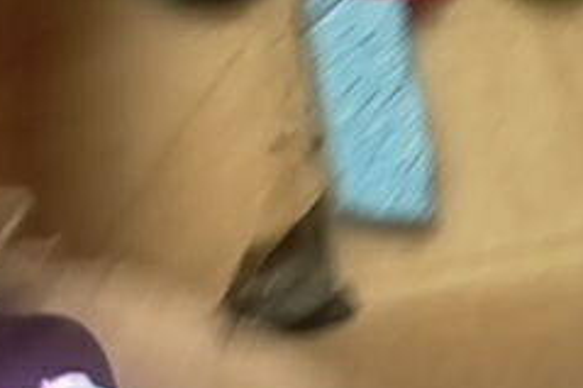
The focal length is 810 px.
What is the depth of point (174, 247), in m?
0.24
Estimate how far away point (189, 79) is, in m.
0.24
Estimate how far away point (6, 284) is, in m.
0.11
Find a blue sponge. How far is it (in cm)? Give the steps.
Position in the image: (359, 30)
Edge pixels: (320, 108), (419, 93)
Apparent size = sqrt((419 - 320)**2 + (108 - 93)**2) = 100 px
Real size ~ 2.8 cm
Distance from the camera = focal length * real size / apparent size = 810 * 2.8 / 100 = 22.7 cm
